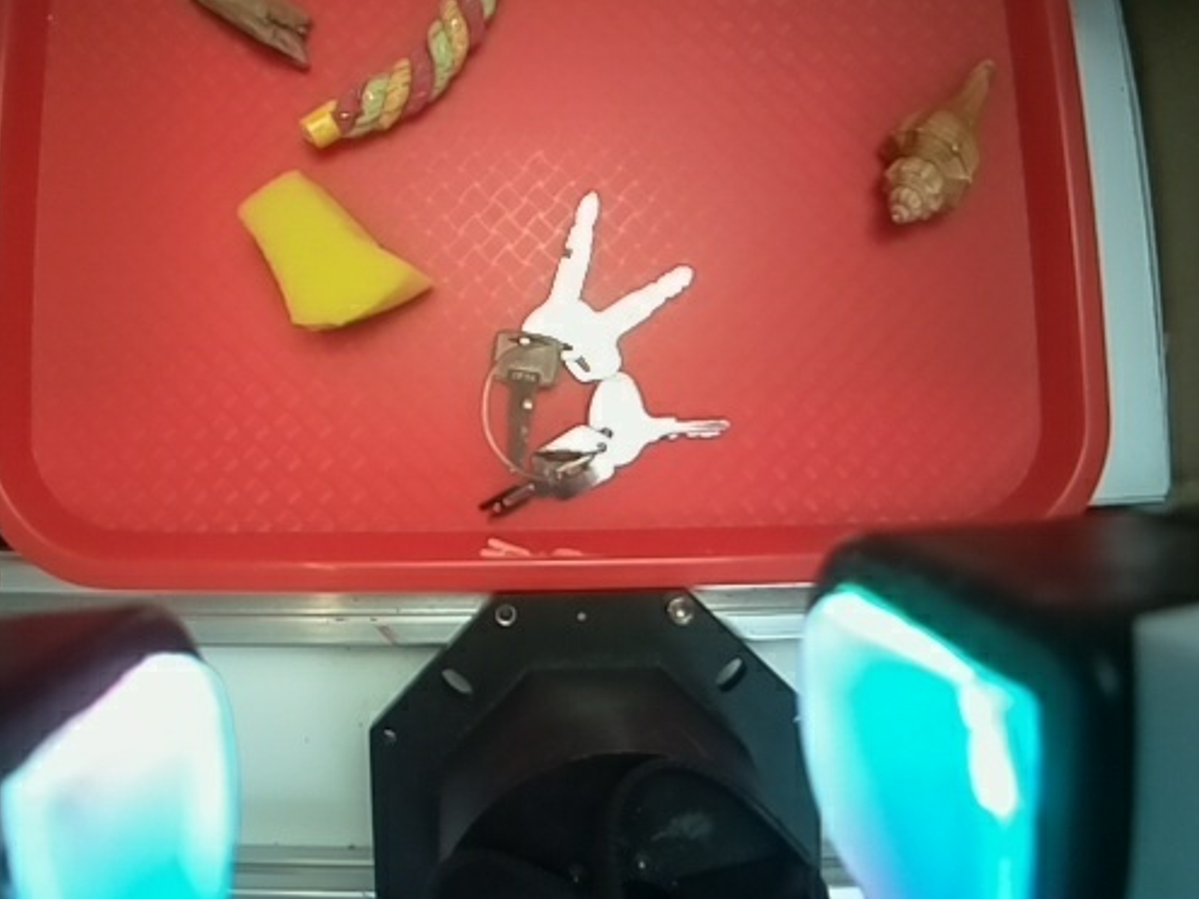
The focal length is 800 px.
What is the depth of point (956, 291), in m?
0.318
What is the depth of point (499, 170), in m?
0.318
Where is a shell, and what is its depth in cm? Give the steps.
Pixel: (936, 155)
Opposite edges: (892, 135), (981, 149)
Apparent span = sqrt((981 - 892)^2 + (149 - 135)^2) = 90 px
Real span: about 3.6 cm
Depth = focal length * real span / apparent span = 800 * 3.6 / 90 = 32.0 cm
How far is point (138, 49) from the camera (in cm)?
32.0
